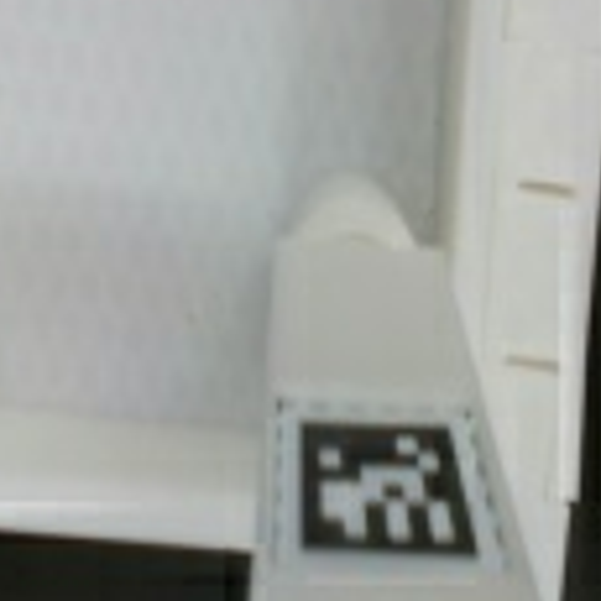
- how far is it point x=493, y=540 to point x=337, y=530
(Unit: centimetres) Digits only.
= 2.0
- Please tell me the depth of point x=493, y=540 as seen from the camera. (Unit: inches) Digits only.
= 3.3
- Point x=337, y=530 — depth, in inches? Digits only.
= 3.8
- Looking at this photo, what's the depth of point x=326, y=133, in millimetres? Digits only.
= 183
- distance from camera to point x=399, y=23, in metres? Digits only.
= 0.180
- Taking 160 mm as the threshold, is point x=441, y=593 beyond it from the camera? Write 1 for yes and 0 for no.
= 0
